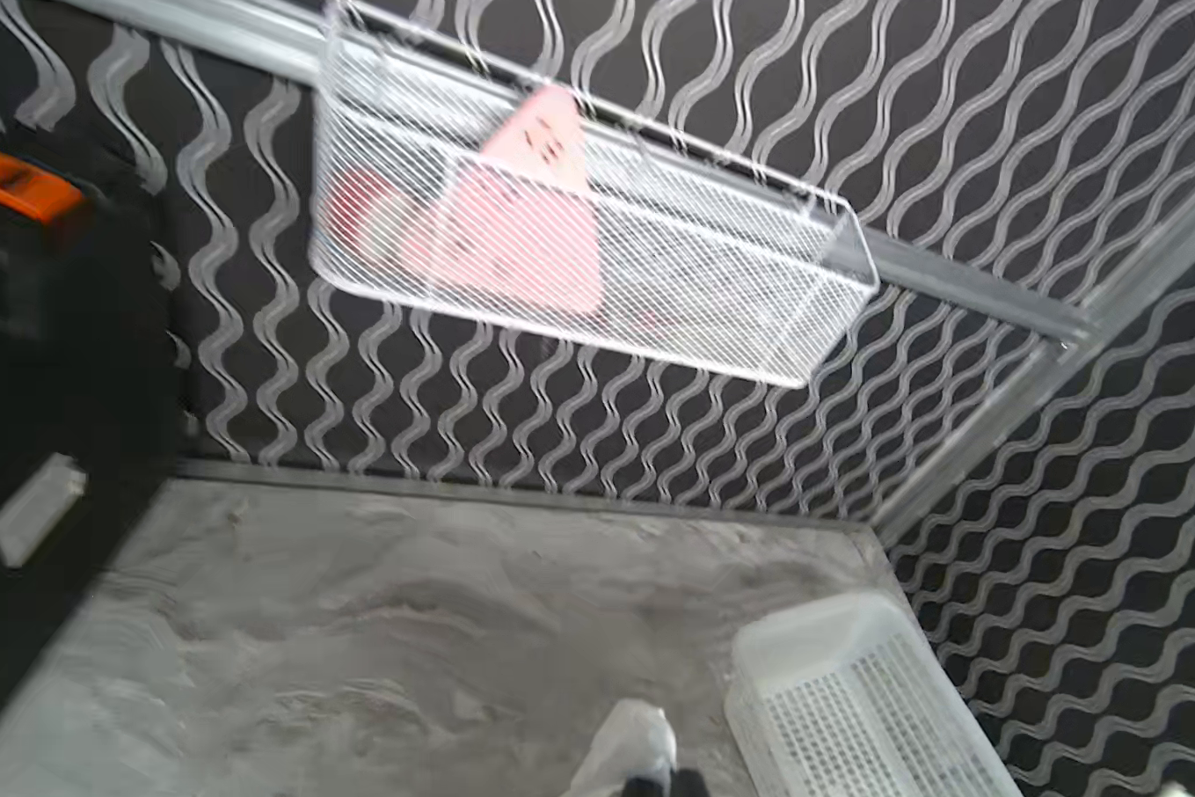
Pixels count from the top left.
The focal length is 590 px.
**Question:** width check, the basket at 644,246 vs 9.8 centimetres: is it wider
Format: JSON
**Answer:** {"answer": true}

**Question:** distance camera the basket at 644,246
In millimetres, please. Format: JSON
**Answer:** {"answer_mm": 388}

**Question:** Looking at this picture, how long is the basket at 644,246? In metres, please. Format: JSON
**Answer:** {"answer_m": 0.372}

